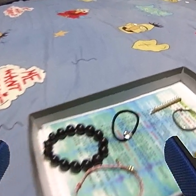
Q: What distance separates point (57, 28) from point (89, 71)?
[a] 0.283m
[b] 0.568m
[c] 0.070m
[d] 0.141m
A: a
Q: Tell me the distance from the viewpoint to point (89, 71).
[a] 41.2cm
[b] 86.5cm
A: a
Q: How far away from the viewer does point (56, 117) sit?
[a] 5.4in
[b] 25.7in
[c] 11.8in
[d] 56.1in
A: c
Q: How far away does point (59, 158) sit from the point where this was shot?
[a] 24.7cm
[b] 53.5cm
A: a
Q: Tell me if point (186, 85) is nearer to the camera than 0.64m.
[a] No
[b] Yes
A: b
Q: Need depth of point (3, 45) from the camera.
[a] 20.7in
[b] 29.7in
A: a
